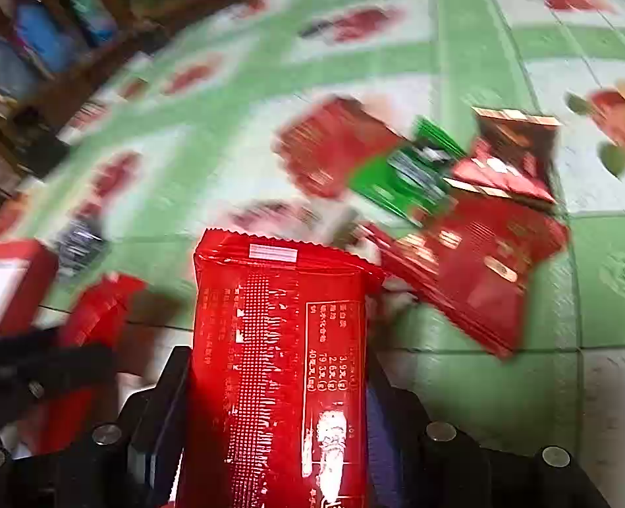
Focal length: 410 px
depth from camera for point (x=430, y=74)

0.244m

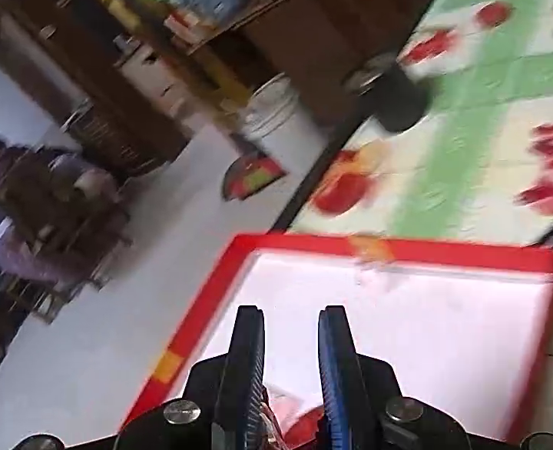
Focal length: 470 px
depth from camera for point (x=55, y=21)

3.261m

